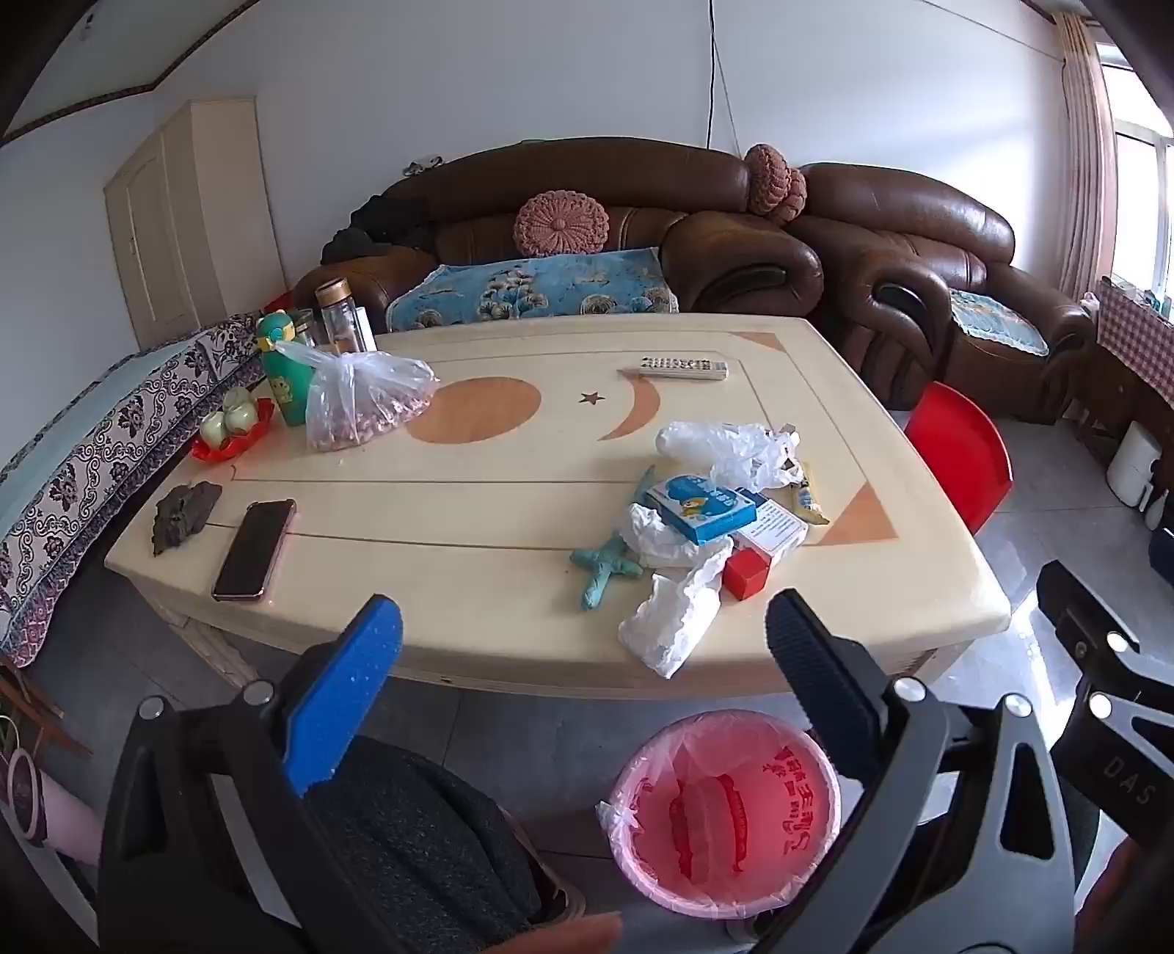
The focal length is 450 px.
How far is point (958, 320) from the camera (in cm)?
112.5
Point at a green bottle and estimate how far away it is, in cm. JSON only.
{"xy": [283, 375], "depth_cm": 61.9}
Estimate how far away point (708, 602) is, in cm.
33.8
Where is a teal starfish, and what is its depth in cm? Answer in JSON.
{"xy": [606, 569], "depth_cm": 39.3}
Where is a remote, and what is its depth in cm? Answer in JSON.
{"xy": [683, 368], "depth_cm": 68.4}
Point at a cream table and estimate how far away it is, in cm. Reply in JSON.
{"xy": [478, 529], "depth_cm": 46.1}
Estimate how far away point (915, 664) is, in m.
0.369
